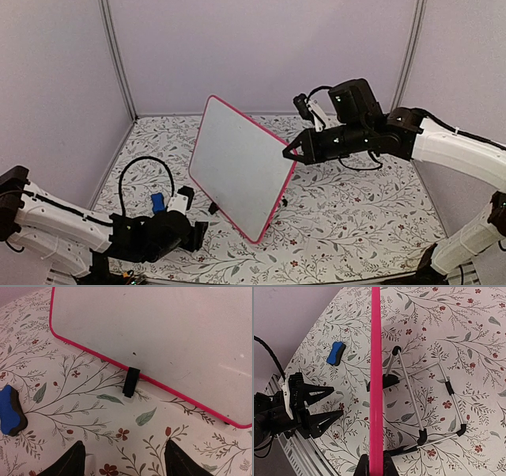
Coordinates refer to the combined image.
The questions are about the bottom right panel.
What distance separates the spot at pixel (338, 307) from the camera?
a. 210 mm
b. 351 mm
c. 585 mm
c
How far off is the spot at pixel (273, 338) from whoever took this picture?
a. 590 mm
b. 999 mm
a
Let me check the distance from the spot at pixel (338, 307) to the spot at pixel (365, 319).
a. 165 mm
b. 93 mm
a
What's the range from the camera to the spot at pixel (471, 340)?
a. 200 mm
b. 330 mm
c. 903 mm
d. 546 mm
b
